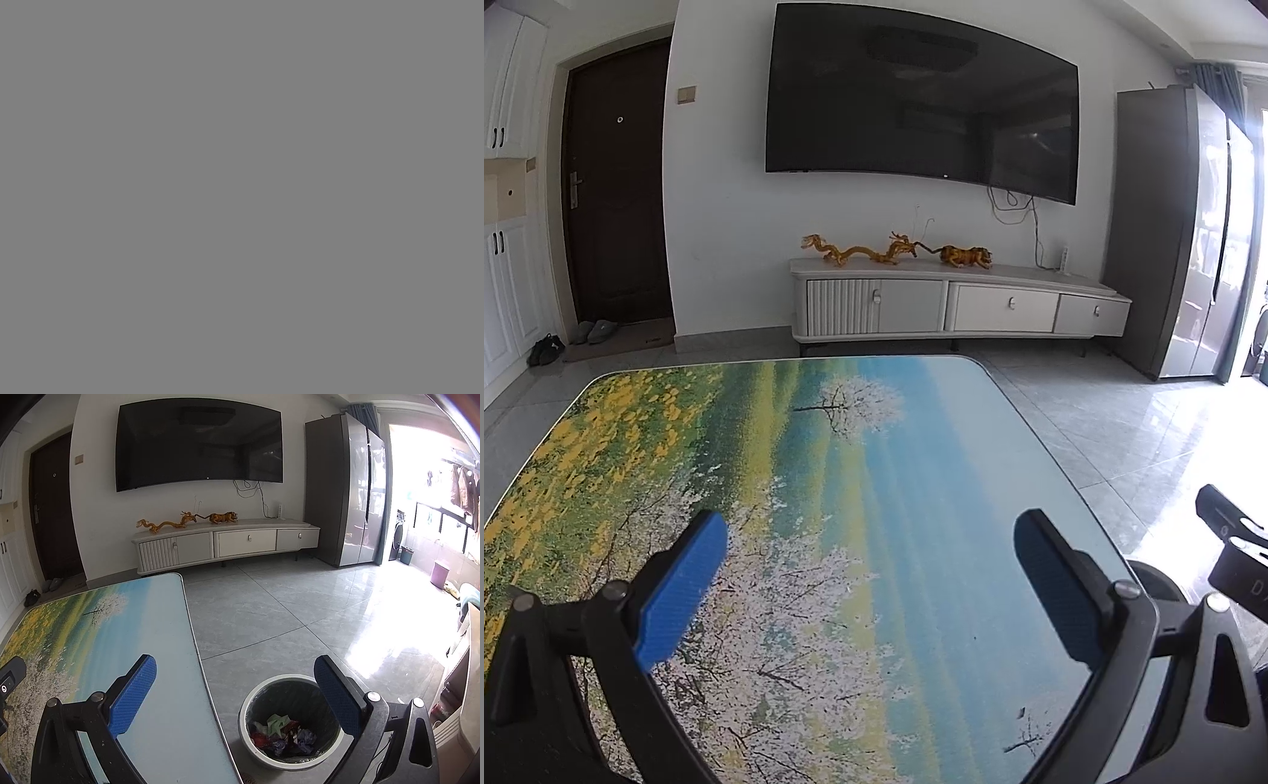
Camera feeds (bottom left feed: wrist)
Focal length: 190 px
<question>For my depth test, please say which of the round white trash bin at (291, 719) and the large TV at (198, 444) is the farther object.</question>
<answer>The large TV, it's more distant.</answer>
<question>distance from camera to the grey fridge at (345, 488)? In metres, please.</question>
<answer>1.430 m.</answer>
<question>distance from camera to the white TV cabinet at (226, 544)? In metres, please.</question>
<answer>That's 1.543 m.</answer>
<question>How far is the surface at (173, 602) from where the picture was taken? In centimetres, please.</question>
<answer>I'd estimate 36.8 cm.</answer>
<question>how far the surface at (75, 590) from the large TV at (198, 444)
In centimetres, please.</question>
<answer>approx 182.2 cm</answer>
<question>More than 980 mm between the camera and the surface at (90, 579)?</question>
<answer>Yes</answer>
